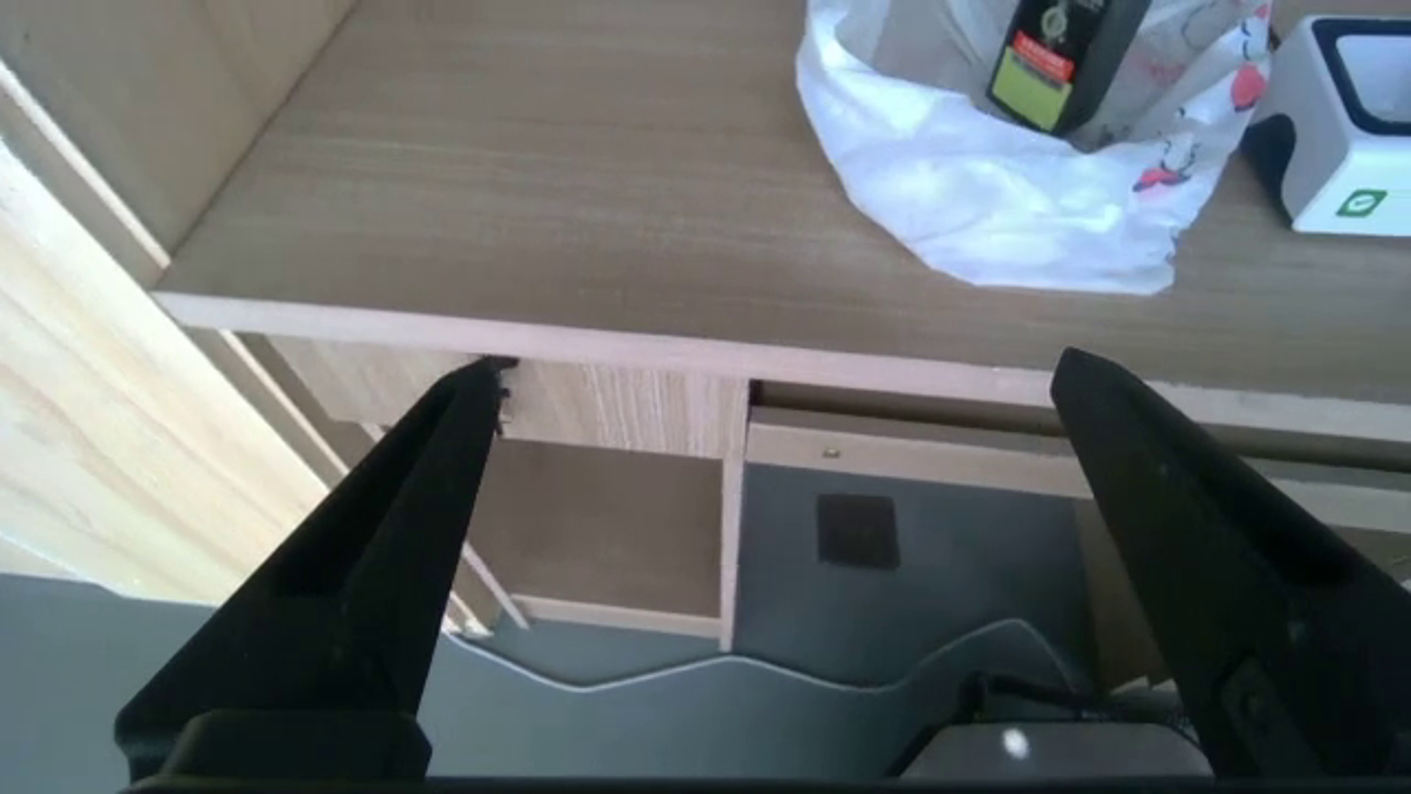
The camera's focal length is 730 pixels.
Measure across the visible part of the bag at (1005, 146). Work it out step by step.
Actual span ≈ 22.1 cm
Edge pixels: (823, 146), (1235, 146)
Span in pixels = 1235 - 823 = 412 px
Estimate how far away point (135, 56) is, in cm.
36.6
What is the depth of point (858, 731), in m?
0.931
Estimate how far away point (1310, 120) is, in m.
0.396
